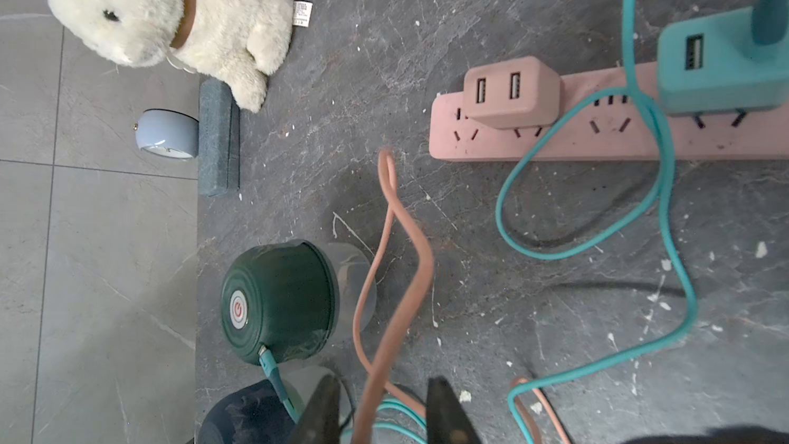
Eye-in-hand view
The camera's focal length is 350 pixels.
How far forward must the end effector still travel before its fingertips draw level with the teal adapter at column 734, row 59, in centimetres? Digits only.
7.0
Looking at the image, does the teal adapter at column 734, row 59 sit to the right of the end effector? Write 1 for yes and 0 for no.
1
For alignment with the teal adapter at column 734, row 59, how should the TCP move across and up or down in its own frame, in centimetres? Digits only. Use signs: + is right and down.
(12.2, -7.0)
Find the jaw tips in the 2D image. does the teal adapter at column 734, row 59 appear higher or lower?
higher
